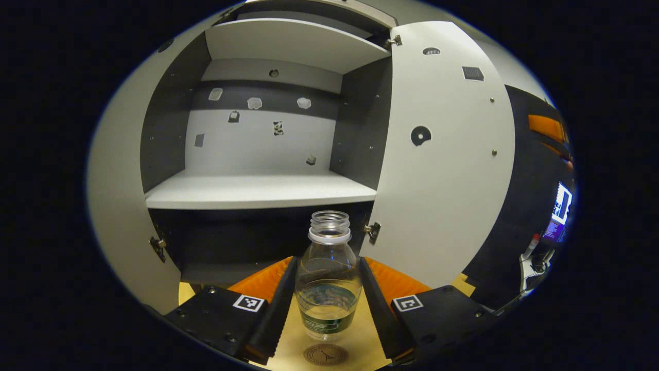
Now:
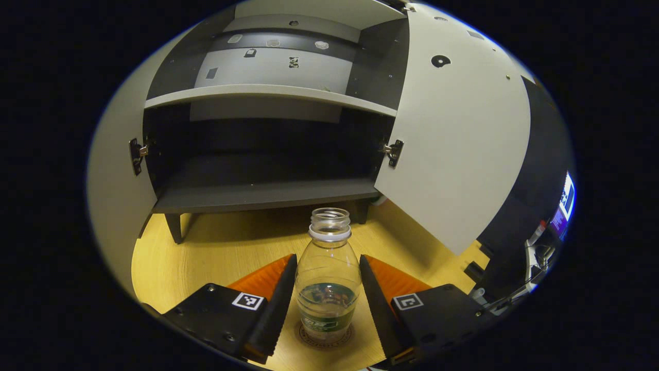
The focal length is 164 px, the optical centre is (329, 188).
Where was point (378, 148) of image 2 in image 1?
[361, 226]
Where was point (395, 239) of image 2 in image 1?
hidden
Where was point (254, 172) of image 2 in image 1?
[256, 250]
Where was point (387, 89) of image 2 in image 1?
[368, 164]
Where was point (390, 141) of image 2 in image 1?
[370, 222]
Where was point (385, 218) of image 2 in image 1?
hidden
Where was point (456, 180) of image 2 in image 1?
[424, 259]
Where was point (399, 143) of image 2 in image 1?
[377, 225]
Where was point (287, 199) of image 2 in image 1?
hidden
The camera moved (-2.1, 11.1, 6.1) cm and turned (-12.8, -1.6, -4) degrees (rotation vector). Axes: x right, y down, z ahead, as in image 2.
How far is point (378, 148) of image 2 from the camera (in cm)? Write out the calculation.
In image 1: (361, 226)
Lens distortion: too large to triangulate
Depth ≈ 33.4 cm
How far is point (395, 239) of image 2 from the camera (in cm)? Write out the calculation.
In image 1: hidden, so can't triangulate
Depth ≈ 36.8 cm
